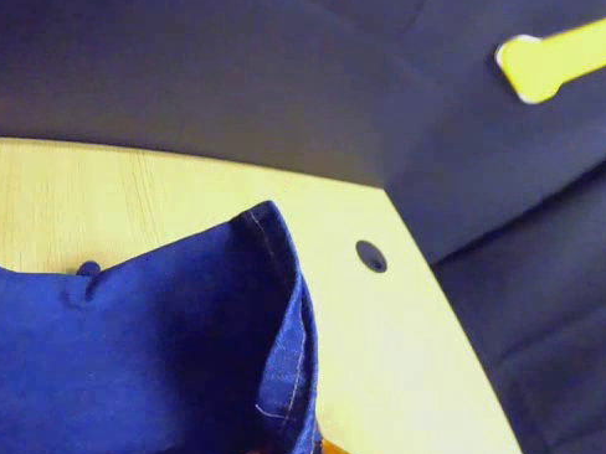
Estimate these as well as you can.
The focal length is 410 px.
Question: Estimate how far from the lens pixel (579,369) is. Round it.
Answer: Roughly 52 cm

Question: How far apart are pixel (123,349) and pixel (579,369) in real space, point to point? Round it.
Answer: Roughly 69 cm

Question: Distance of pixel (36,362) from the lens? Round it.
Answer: Roughly 14 cm

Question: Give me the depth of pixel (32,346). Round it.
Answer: Roughly 15 cm

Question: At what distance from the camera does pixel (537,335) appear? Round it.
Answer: Roughly 58 cm

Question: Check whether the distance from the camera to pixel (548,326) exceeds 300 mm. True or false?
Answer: True

